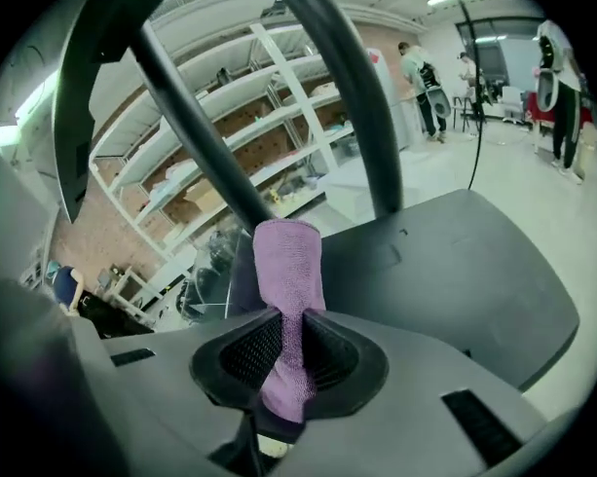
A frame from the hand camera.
How far is pixel x=217, y=147 to pixel x=223, y=326? I need it in cm. Digits only.
19.7
What distance is pixel x=306, y=317 from the camera at? I need it in cm. Digits only.
9.8
which one closer to camera, pixel x=258, y=116 or pixel x=309, y=173?
pixel x=258, y=116
From where the camera stands, is pixel x=223, y=326 or pixel x=217, y=147 closer?
pixel x=223, y=326
how far pixel x=176, y=143 from pixel x=258, y=116
I need it in cm. Digits only.
104.1
Tell me how far it is between pixel x=309, y=173 and pixel x=264, y=256. I need it in cm. Digits only.
211.1
Let me know the depth of pixel x=176, y=143. I need it in cm. Digits only.
120.6
In this picture, how far from the camera is pixel x=264, y=256? I need it in cm. Digits only.
11.8
